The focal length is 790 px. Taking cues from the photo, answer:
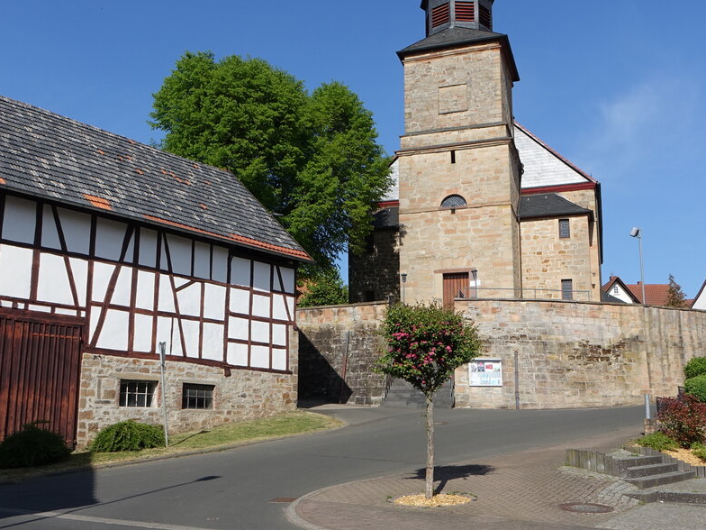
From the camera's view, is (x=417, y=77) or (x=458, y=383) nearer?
(x=458, y=383)

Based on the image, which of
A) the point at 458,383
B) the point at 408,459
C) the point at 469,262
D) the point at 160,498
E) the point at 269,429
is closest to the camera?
the point at 160,498

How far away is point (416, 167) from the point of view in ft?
125

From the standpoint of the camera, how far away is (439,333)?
41.6 ft

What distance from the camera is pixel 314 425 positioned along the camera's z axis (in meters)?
23.7

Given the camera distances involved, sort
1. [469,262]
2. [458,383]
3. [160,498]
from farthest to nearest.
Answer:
[469,262] > [458,383] > [160,498]

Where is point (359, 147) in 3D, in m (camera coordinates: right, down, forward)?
(0.31, -5.56, 37.60)

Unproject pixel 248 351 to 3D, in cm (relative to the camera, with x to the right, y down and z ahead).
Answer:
(-333, 276, 2493)

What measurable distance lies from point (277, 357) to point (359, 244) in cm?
1355

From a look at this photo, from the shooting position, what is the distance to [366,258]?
1636 inches

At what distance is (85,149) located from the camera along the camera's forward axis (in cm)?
2304

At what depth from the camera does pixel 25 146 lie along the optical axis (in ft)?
68.0

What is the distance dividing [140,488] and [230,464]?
3035mm

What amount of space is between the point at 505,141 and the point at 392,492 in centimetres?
2605

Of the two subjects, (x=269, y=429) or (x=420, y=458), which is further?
(x=269, y=429)

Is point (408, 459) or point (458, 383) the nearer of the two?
point (408, 459)

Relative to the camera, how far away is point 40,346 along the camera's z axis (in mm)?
19087

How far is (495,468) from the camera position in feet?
51.0

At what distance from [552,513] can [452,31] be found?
1223 inches

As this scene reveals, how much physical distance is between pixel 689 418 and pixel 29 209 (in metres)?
16.1

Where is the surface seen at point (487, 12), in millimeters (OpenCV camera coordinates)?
(6741, -12653, 40094)

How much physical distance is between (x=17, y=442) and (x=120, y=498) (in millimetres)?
4999

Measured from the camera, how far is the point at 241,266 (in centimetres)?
2521
